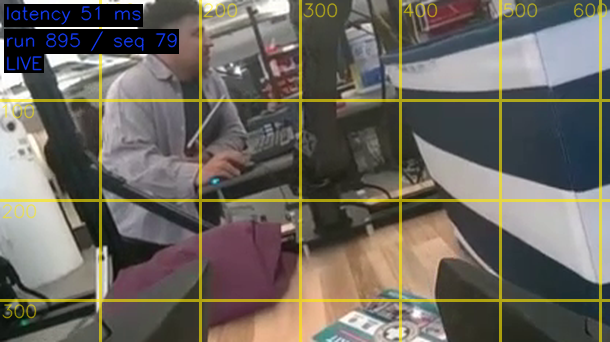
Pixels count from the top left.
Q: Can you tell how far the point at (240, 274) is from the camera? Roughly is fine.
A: 63 cm
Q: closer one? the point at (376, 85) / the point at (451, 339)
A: the point at (451, 339)
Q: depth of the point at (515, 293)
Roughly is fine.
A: 9 cm
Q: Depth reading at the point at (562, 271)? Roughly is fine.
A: 33 cm
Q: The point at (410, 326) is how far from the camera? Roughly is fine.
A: 39 cm
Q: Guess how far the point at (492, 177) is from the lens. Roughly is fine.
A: 37 cm
